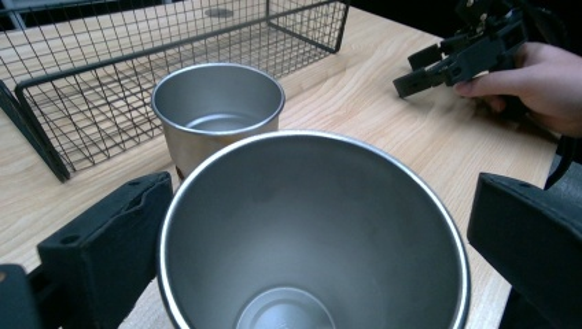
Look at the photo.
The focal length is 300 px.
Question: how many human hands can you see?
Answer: there's one hand, over on the right.

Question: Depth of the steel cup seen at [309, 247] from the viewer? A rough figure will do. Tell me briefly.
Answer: Roughly 15 cm.

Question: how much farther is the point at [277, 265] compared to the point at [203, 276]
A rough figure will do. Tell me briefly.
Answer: About 5 cm.

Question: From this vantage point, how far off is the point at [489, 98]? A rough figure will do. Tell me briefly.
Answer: 34 cm from the camera.

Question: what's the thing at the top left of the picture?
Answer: it's a black wire mesh basket.

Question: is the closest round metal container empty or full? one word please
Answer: empty

